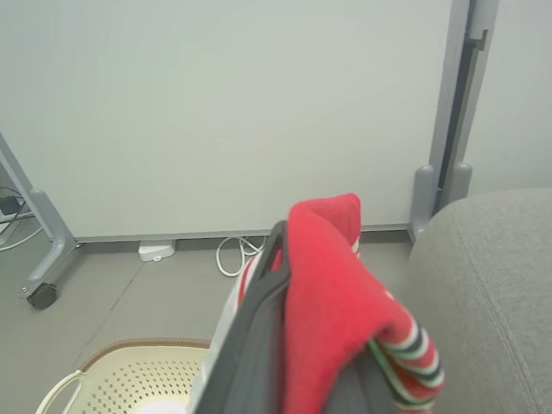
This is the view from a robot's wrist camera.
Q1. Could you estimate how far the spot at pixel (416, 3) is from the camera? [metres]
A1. About 0.506 m.

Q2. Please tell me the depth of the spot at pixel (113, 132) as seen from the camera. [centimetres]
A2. About 71.0 cm.

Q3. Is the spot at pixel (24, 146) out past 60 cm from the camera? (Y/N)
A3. Y.

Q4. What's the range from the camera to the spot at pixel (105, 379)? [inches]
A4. About 19.9 in.

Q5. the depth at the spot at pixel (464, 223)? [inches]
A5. About 14.4 in.

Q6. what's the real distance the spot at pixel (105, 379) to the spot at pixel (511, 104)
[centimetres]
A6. About 87.3 cm.

